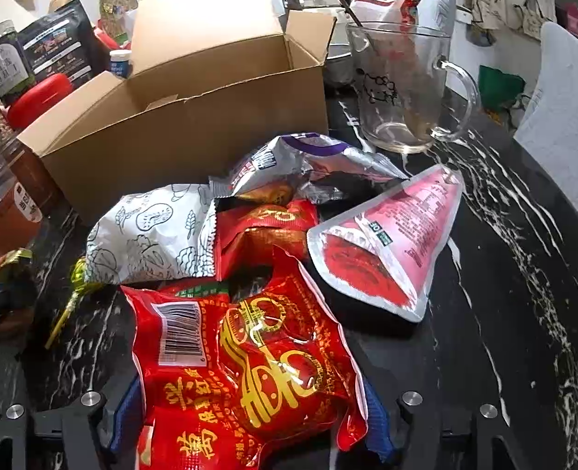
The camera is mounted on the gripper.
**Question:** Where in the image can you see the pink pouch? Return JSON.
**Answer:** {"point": [392, 243]}

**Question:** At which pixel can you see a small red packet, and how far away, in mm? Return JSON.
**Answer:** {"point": [267, 234], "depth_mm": 148}

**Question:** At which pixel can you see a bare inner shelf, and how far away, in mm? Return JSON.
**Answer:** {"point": null, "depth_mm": null}

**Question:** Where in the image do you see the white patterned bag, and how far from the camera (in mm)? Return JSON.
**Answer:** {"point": [151, 238], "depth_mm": 145}

